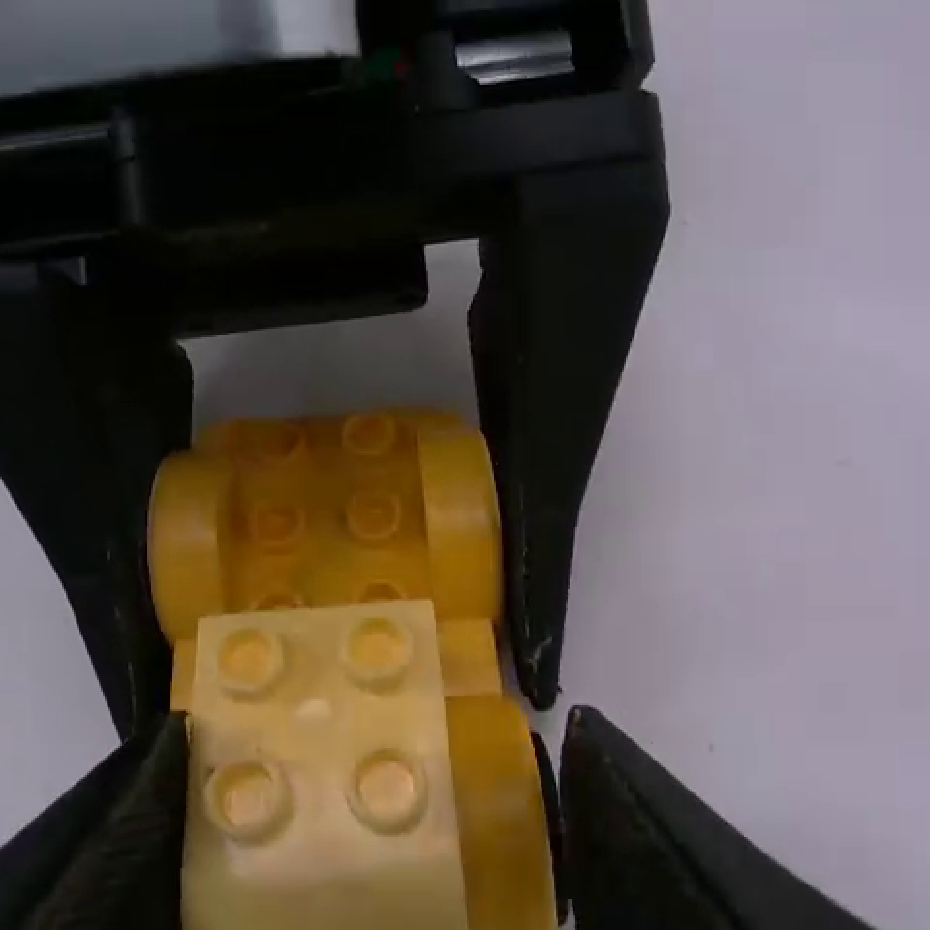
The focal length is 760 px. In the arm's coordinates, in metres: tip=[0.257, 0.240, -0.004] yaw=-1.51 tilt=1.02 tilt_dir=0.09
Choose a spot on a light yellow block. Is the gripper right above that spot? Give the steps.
Light yellow block: pixel (322, 818)
Going straight down, the gripper lands at: (379, 752)
Offset right in the picture ≈ -0.007 m
Offset up in the picture ≈ -0.009 m
Picture right, in the arm's axes = (cos(yaw), sin(yaw)) = (cos(-1.51), sin(-1.51)) = (0.061, -0.998)
Picture up, in the arm's axes = (-sin(yaw), cos(yaw)) = (0.998, 0.061)
Move = offset right · picture right + offset up · picture up = -0.007 · (0.061, -0.998) + (-0.009) · (0.998, 0.061) = (-0.009, 0.006) m
New position = tip + move = (0.257, 0.240) + (-0.009, 0.006) = (0.248, 0.246) m
Distance to move = √((-0.009)² + 0.006²) = 0.011 m
Lined up (within 0.02 m)? 0.011 < 0.02, so yes
